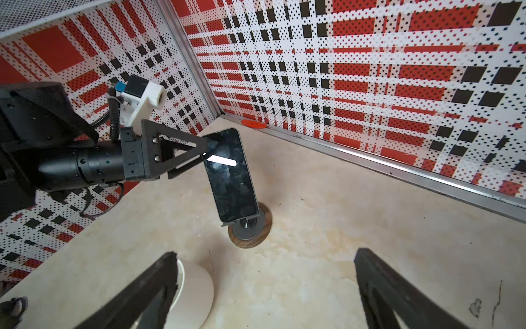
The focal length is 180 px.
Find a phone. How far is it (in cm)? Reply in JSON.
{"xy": [223, 158], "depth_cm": 31.5}
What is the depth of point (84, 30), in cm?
44.8
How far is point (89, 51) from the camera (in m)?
0.465
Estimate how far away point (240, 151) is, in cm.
31.5
